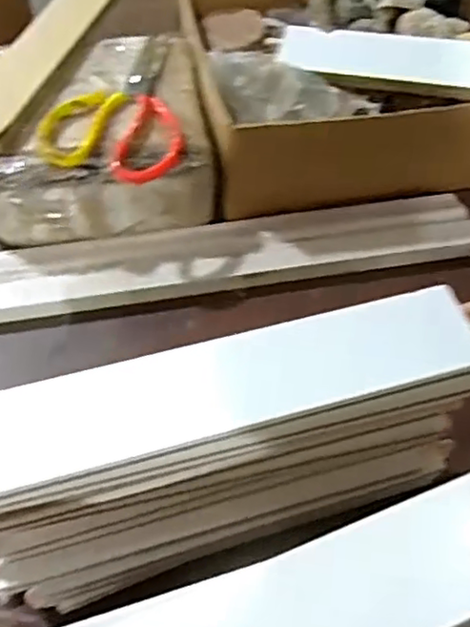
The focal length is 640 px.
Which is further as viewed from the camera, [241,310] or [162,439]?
[241,310]

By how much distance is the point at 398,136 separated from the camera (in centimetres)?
68.7

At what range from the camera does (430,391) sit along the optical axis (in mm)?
377

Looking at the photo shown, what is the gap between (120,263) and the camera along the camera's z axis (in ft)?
1.961

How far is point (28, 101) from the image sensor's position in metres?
0.573

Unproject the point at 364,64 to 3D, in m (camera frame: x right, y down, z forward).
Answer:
(0.118, -0.227, 0.594)

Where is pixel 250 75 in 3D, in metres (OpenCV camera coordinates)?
(0.014, -0.230, 0.625)

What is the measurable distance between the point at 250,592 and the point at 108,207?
392 mm

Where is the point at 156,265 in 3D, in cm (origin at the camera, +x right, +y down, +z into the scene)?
(-7.3, -4.4, 59.6)

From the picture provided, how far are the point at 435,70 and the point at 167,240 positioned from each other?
284 mm

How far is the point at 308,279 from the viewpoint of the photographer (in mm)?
611

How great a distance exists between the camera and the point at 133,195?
58.2 centimetres

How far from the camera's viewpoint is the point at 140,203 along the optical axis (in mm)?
591

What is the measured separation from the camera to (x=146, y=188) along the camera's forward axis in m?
0.581

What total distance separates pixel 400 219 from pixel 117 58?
318mm

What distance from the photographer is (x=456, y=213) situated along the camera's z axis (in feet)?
2.095

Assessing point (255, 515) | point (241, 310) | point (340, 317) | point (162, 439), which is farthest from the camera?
point (241, 310)

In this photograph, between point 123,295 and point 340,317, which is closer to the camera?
point 340,317

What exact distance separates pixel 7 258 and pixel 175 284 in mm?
161

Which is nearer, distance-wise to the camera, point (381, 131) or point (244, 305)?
point (244, 305)

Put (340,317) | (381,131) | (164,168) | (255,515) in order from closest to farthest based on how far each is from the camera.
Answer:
(340,317)
(255,515)
(164,168)
(381,131)

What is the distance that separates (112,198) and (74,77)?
0.126m

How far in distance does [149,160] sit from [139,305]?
0.129m
